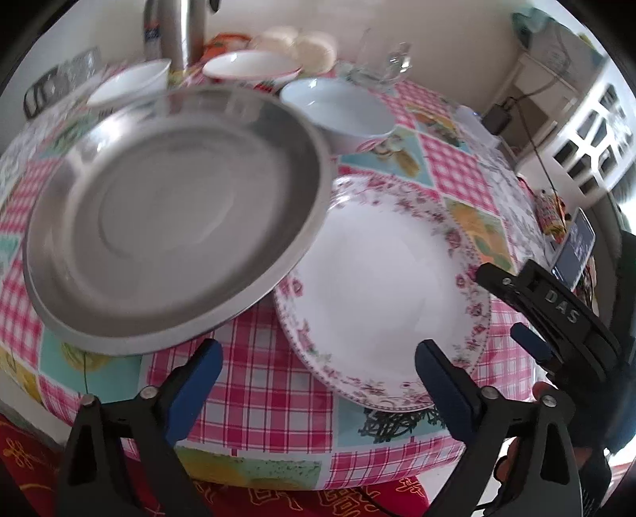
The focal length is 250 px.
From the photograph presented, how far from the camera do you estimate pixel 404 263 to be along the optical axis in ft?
0.627

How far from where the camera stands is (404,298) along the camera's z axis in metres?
0.179

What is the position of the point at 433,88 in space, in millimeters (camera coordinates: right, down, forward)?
(314, -500, 459)

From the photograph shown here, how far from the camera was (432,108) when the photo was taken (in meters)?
0.363

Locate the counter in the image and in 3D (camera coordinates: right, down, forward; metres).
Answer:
(258, 381), at (-0.036, 0.067, 0.139)

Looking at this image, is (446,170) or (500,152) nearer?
(446,170)

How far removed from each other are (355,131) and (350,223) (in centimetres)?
11.0

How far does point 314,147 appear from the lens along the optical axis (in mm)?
149

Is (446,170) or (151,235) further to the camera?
(446,170)

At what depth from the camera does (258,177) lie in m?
0.165

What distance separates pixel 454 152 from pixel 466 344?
30.2cm

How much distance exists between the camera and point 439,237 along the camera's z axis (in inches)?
8.02

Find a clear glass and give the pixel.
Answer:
(381, 55)

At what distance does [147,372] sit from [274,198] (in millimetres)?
146

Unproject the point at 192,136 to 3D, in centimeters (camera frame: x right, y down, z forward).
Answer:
(-10.9, -12.1, 17.0)

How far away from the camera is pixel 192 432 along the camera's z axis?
11.3 cm

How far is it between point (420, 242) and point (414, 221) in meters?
0.020

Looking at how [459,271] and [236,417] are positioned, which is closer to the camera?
[236,417]

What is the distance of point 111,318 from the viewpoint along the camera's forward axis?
9.8 centimetres

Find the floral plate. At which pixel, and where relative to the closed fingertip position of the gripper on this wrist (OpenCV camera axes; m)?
(381, 278), offset (0.049, -0.031, 0.051)
